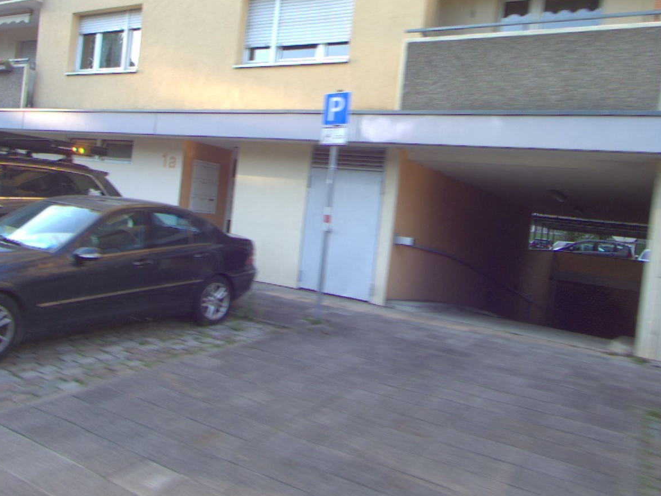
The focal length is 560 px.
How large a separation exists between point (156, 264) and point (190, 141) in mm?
5994

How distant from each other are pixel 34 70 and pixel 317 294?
9575mm

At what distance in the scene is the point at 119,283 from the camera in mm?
5586

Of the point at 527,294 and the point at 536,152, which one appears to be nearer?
the point at 536,152

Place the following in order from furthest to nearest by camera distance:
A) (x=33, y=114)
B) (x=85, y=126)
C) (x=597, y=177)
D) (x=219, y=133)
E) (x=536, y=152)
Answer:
1. (x=33, y=114)
2. (x=85, y=126)
3. (x=219, y=133)
4. (x=597, y=177)
5. (x=536, y=152)

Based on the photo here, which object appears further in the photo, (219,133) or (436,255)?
(436,255)

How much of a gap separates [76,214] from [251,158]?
14.2ft

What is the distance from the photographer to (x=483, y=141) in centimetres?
751

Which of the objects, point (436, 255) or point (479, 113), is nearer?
point (479, 113)

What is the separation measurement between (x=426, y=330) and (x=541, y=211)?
13.0 meters

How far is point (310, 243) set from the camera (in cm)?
979

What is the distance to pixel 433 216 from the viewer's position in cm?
1066

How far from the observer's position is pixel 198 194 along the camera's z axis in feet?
38.6

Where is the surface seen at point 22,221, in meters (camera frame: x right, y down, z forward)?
(-3.16, -0.26, 5.62)

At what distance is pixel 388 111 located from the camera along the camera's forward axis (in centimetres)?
889

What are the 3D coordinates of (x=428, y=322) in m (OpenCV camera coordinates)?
(1.42, 1.04, 8.22)

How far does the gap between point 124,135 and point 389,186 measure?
6.02 metres

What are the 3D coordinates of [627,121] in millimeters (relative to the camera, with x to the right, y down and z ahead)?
(3535, -1447, 6709)

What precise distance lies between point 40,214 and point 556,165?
678 cm

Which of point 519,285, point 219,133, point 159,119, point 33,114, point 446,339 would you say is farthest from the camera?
point 519,285

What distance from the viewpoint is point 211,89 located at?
35.3 feet

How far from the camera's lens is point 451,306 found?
10327mm

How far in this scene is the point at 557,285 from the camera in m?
24.6
